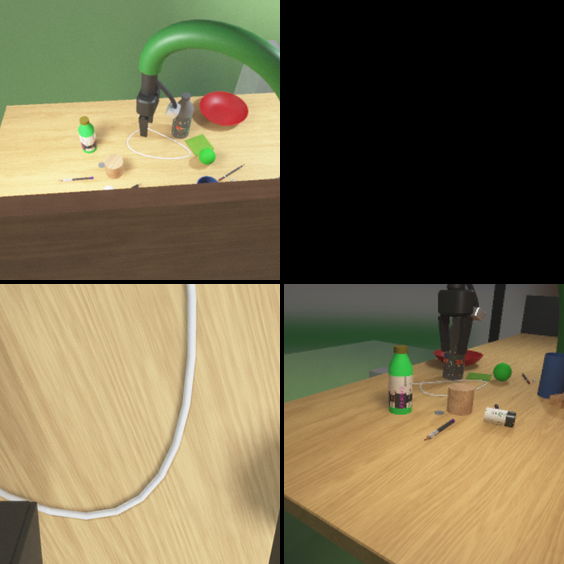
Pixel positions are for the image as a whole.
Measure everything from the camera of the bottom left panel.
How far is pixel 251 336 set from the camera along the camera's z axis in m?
0.196

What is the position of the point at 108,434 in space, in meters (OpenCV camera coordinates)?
(-0.016, 0.005, 0.210)

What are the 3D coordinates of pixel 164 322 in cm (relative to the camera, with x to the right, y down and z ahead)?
(1.1, -4.6, 18.9)

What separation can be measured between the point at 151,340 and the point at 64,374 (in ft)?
0.144

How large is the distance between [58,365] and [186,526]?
119mm

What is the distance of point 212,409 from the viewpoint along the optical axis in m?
0.210

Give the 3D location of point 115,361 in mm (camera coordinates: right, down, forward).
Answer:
(-11, -30, 194)

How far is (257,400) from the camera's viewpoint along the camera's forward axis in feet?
0.691

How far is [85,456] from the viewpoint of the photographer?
21.4 centimetres

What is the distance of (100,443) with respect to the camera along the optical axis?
0.695 feet

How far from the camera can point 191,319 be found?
0.186 metres

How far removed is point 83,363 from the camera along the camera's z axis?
0.193 meters

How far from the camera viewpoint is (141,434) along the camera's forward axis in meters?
0.212

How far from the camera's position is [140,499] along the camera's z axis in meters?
0.225

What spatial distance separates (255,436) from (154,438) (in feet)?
0.173

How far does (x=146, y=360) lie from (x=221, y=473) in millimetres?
77
